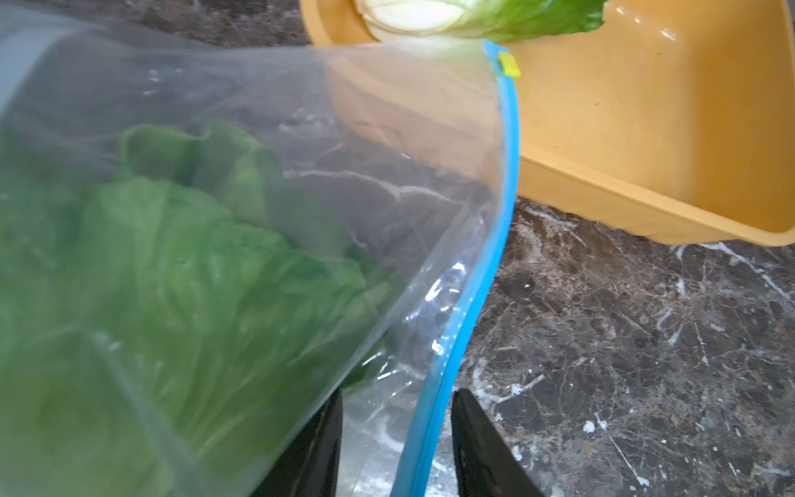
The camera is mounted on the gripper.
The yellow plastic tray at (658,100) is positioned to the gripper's right.
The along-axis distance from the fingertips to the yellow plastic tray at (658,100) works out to 239mm.
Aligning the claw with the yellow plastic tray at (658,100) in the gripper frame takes 257mm right and 86mm up.
